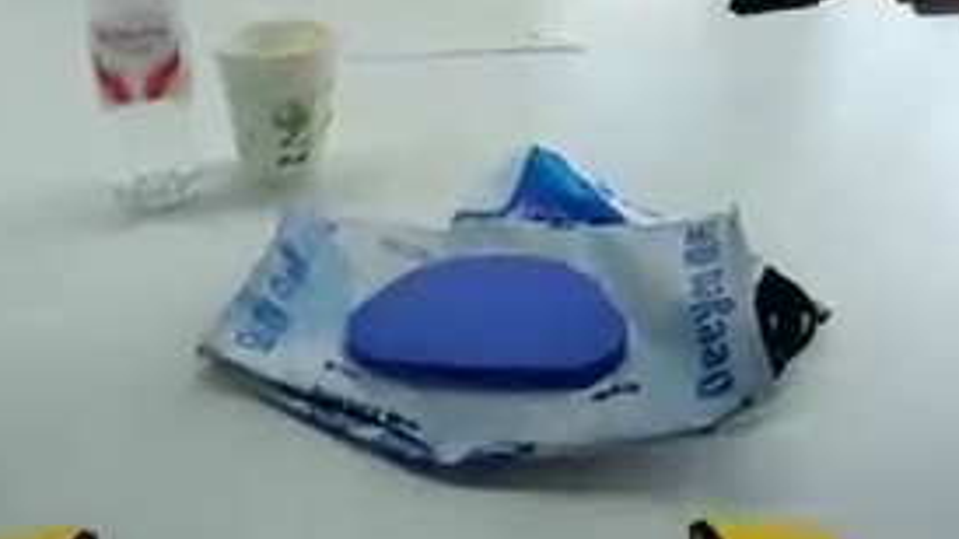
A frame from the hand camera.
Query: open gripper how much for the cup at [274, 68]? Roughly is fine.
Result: 56mm.
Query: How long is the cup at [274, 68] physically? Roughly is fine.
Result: 95mm.
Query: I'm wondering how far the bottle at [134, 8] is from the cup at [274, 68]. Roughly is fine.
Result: 80mm.
